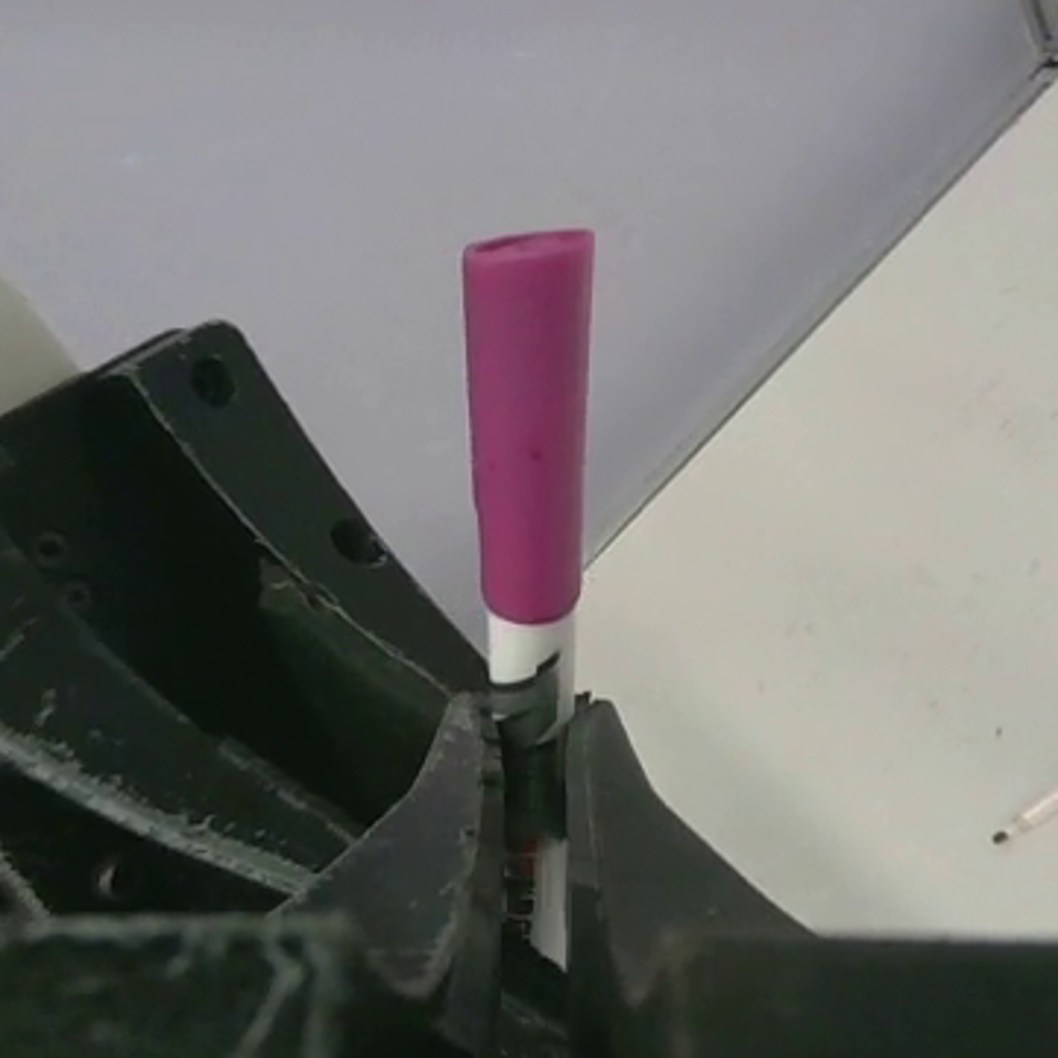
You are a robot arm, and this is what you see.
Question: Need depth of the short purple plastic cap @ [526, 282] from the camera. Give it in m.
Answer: 0.098 metres

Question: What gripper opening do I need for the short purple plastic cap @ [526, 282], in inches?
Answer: 0.4 inches

